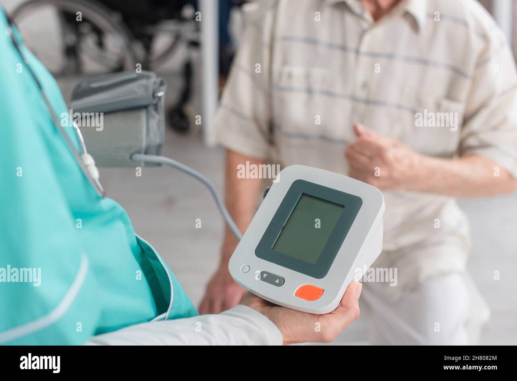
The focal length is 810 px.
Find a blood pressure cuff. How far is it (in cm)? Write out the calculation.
Pixel: (121, 116)
Endpoints: (118, 73), (123, 165)
Span in pixels = √((123 − 118)² + (165 − 73)²) = 92 px
True span ≈ 11.3 cm
Distance = focal length × true span ÷ span in pixels = 810 × 11.3 ÷ 92 = 99.5 cm
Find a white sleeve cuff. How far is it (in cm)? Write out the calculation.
Pixel: (258, 324)
Endpoints: (234, 307), (282, 344)
Span in pixels = √((282 − 234)² + (344 − 307)²) = 61 px
True span ≈ 6.8 cm
Distance = focal length × true span ÷ span in pixels = 810 × 6.8 ÷ 61 = 90.3 cm
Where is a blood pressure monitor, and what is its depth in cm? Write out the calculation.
Pixel: (309, 239)
Endpoints: (251, 291), (370, 185)
Span in pixels = √((370 − 251)² + (291 − 185)²) = 159 px
True span ≈ 18.0 cm
Distance = focal length × true span ÷ span in pixels = 810 × 18.0 ÷ 159 = 91.7 cm
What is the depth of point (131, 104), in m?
0.984
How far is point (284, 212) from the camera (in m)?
0.940
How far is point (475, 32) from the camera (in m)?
1.417
